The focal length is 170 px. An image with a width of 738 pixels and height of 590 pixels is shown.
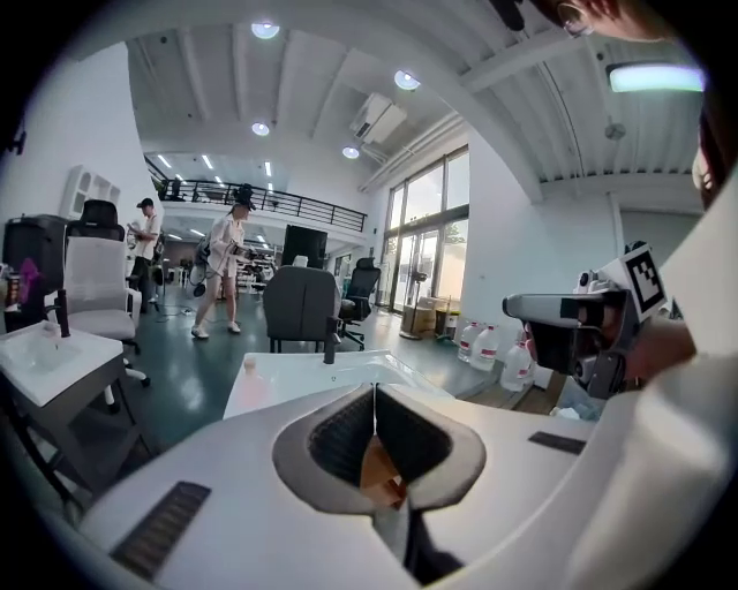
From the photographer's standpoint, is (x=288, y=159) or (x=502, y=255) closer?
(x=502, y=255)

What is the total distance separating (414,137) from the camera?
12.780 feet

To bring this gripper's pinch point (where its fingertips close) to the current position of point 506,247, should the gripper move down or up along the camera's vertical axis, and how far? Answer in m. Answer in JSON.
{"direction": "up", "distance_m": 0.830}

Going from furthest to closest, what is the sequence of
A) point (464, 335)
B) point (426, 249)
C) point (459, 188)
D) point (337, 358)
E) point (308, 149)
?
point (308, 149) → point (426, 249) → point (459, 188) → point (464, 335) → point (337, 358)

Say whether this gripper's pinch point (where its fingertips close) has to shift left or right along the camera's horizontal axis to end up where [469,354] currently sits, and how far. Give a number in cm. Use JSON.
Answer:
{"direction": "right", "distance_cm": 123.2}

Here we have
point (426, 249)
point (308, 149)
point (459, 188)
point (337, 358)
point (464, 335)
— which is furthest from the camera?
point (308, 149)

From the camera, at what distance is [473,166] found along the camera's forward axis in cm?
264.9

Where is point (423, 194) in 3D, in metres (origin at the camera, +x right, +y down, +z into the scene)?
(1.476, -2.918, 4.406)

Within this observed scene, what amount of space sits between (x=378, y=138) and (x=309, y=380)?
6149 mm

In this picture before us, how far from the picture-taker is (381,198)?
5.877 m

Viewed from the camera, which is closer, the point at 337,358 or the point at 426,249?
the point at 337,358

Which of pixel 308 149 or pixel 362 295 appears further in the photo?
pixel 308 149

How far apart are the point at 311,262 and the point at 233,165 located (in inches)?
270.27

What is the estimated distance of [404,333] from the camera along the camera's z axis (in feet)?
9.769

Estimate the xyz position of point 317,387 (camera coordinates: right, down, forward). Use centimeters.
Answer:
(-16.4, 27.7, 48.3)

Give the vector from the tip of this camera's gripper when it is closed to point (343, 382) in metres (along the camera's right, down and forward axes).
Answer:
(-0.102, 0.228, 0.428)

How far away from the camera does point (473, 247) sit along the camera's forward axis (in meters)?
2.782

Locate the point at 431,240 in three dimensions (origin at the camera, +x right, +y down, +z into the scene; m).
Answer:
(1.501, -1.417, 4.099)

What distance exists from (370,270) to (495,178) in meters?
2.760

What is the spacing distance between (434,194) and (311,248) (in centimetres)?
401.5

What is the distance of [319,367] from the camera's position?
60.2 cm

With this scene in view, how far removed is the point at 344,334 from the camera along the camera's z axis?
7.143ft

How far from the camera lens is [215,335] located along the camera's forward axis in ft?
5.412

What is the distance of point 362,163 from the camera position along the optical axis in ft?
19.151

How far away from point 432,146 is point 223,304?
626.6cm

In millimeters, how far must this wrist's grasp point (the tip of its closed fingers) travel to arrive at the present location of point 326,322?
539

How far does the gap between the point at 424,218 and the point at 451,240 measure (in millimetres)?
1074
